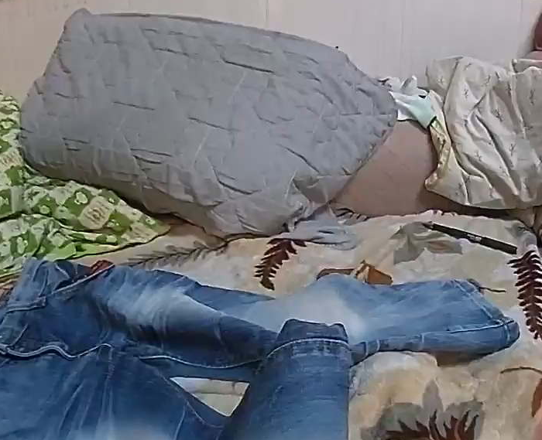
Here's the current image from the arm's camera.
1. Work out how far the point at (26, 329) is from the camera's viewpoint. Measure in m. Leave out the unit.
0.458
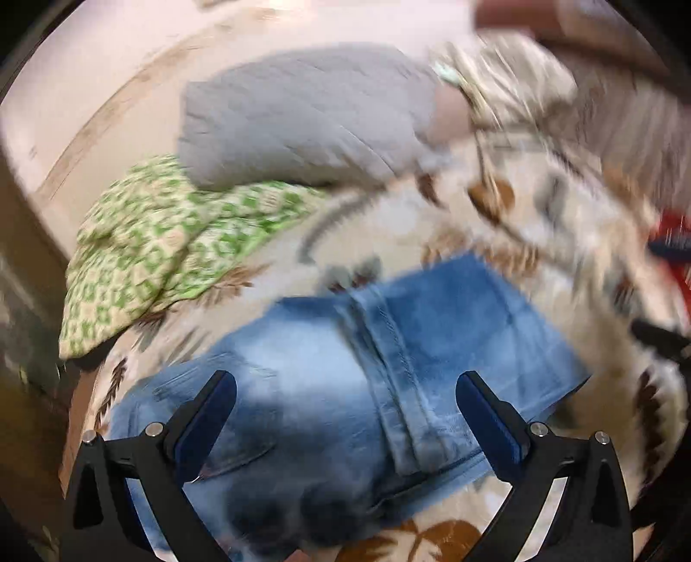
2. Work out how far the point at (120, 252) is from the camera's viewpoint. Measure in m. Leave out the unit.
0.396
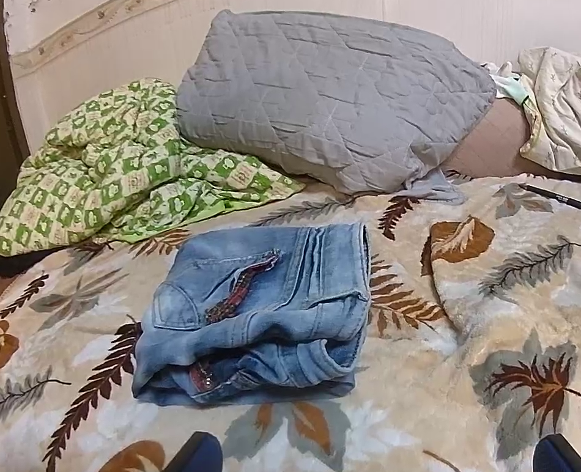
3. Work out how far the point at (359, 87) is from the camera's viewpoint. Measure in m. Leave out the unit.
0.617
